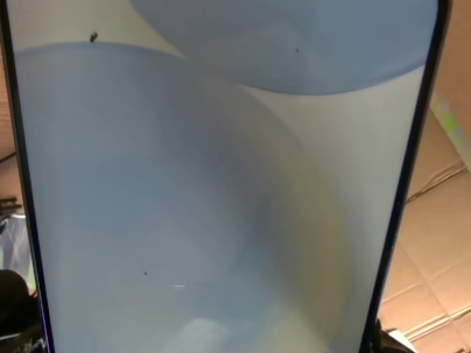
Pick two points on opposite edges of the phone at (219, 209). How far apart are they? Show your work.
Actual size ≈ 7.7 cm
Endpoints: (26, 209), (401, 209)
Size in the image = 401 - 26 = 375 px
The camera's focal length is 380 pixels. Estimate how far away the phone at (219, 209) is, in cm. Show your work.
Distance from the camera = focal length * actual size / size in the image = 380 * 7.7 / 375 = 7.8 cm
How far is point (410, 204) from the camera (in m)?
0.90
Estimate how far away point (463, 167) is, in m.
0.87
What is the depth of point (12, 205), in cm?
59.1
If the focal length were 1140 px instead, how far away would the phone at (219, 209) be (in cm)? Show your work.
Distance from the camera = focal length * actual size / size in the image = 1140 * 7.7 / 375 = 23.4 cm
